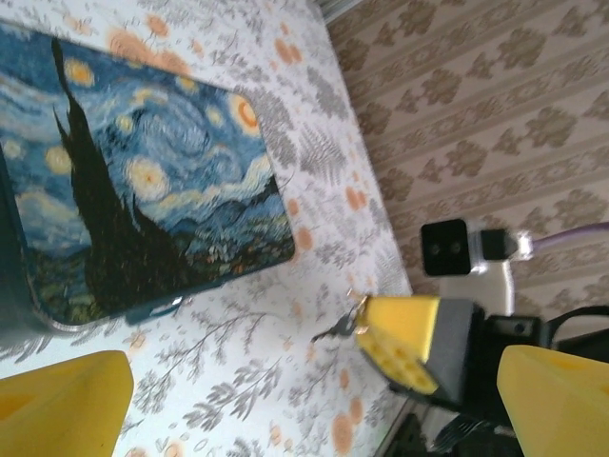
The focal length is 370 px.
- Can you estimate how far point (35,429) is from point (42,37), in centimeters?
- ~16.4 centimeters
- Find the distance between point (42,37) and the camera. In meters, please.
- ~0.157 meters
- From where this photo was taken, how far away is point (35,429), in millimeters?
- ~63 millimeters
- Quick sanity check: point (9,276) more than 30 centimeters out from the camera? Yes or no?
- no
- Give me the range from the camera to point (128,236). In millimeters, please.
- ~165 millimeters
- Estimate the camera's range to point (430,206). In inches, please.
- ~27.5 inches
